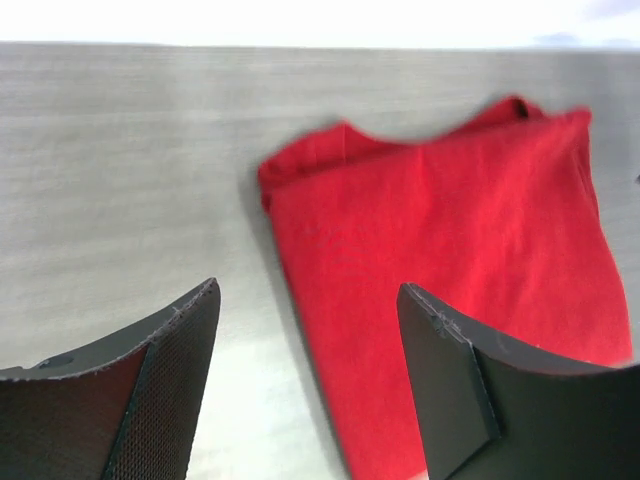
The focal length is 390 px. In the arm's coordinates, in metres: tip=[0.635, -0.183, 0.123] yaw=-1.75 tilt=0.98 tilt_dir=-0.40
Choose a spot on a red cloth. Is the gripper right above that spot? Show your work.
Red cloth: at (478, 214)
Going straight down, the gripper lands at: (263, 281)
Offset right in the image ≈ 0.148 m
Offset up in the image ≈ 0.046 m
Image right, in the arm's axes = (cos(yaw), sin(yaw)) = (cos(-1.75), sin(-1.75)) = (-0.178, -0.984)
Image up, in the arm's axes = (-sin(yaw), cos(yaw)) = (0.984, -0.178)
Move = offset right × image right + offset up × image up = 0.148 × (-0.178, -0.984) + 0.046 × (0.984, -0.178) = (0.019, -0.154) m
Goal = tip + move = (0.635, -0.183) + (0.019, -0.154) = (0.654, -0.337) m
Length of the move = √(0.019² + (-0.154)²) = 0.155 m
Lined up (within 0.02 m)? 0.155 ≥ 0.02, so no
